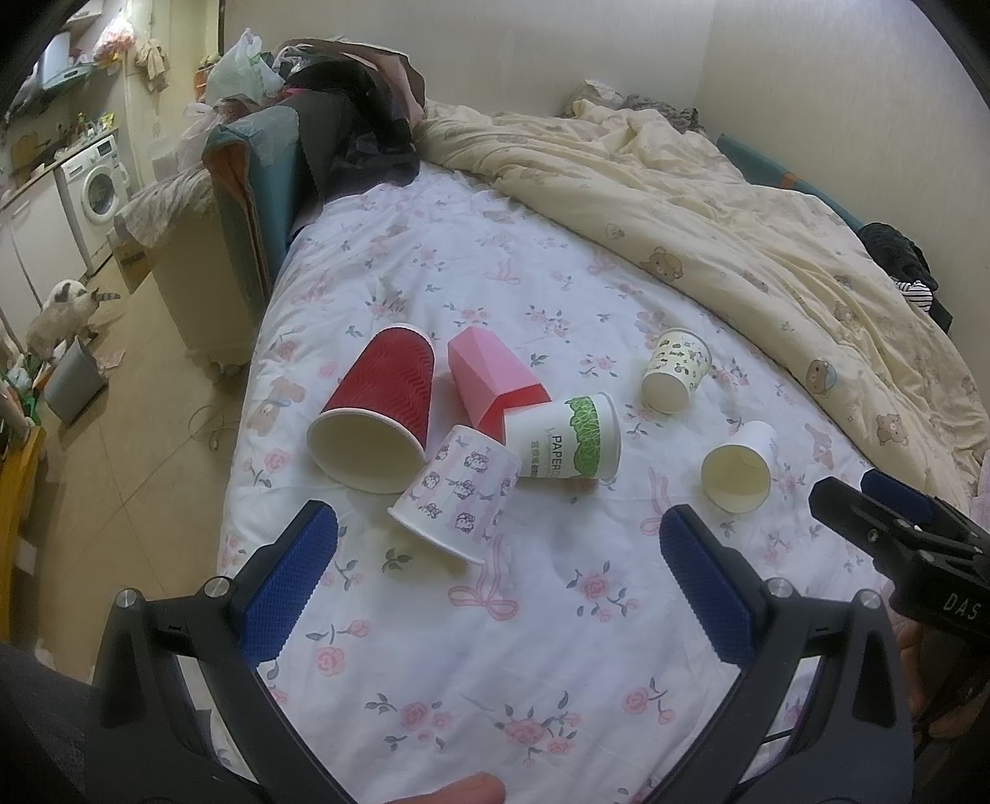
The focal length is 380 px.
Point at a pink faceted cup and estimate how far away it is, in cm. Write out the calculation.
Position in the image: (489, 378)
Edge pixels: (462, 402), (516, 356)
Size in pixels = sqrt((516 - 462)^2 + (402 - 356)^2) = 71 px
Physical size: about 5.8 cm
Distance from the camera = focal length * physical size / size in pixels = 380 * 5.8 / 71 = 31.0 cm
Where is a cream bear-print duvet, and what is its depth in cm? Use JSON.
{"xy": [712, 205], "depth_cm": 71.9}
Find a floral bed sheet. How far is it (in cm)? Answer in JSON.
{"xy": [526, 650], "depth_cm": 21.4}
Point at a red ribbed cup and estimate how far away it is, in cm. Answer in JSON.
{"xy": [378, 409], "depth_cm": 23.4}
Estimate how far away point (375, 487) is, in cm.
27.3
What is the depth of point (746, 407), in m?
0.388
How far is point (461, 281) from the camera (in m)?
0.466
